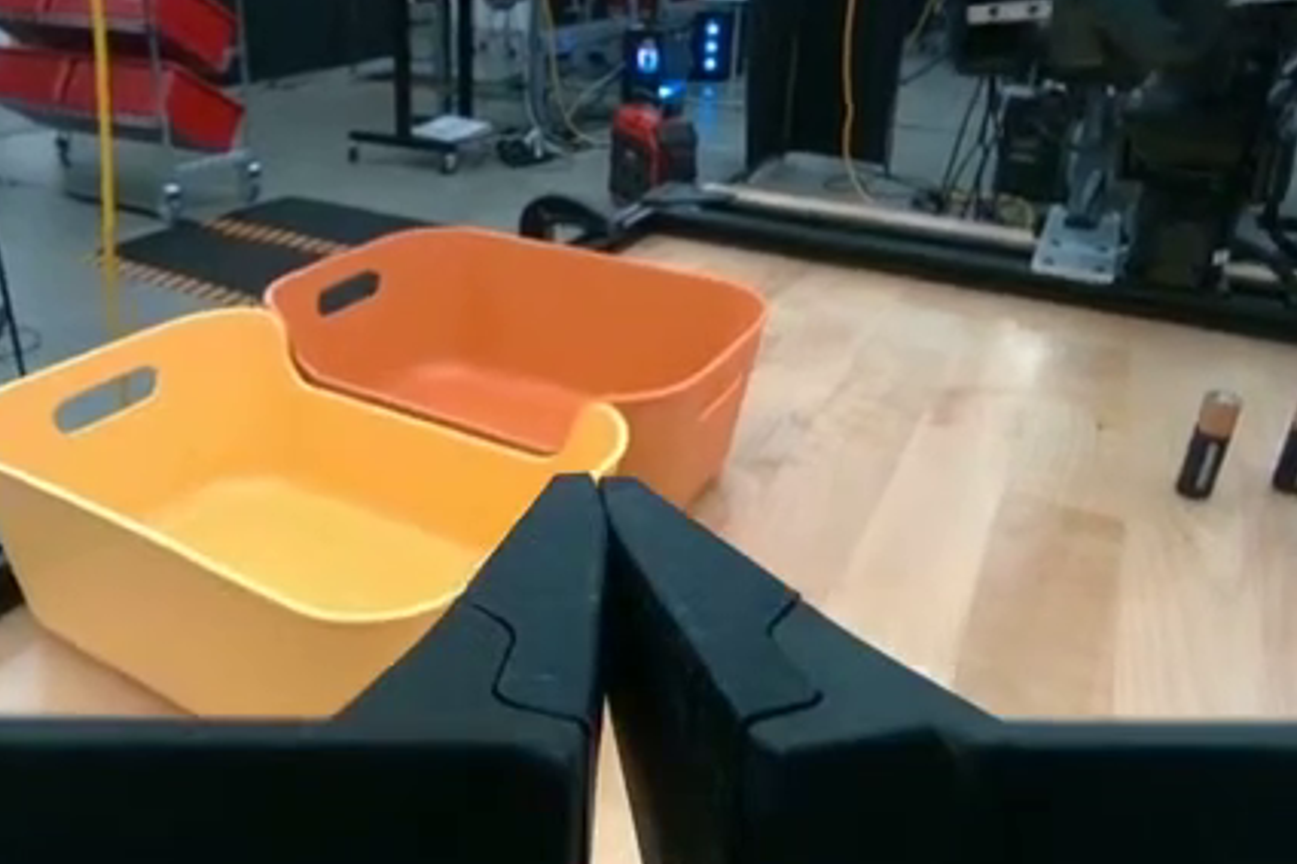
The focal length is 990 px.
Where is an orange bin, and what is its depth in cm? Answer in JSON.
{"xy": [471, 325], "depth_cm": 53.5}
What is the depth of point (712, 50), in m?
5.024
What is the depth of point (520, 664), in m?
0.063
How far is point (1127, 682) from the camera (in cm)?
32.9
